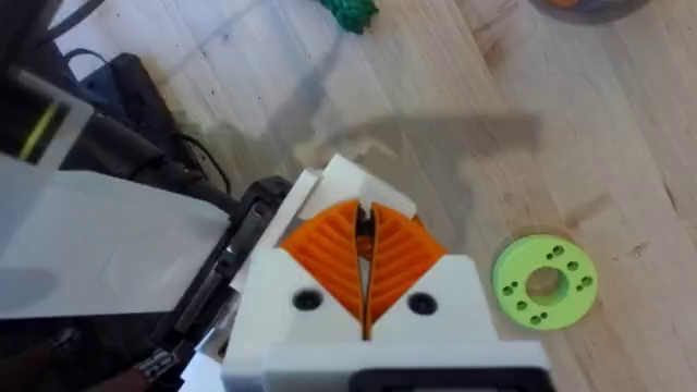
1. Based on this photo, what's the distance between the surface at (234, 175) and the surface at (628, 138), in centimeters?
Around 37.1 cm.
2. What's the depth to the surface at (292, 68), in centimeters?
Around 38.2 cm.
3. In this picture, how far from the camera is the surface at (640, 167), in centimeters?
Around 35.6 cm.
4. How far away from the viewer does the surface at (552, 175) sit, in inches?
Around 14.4 in.
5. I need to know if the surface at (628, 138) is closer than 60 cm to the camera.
Yes.
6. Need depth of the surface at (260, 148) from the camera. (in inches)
Around 15.7 in.
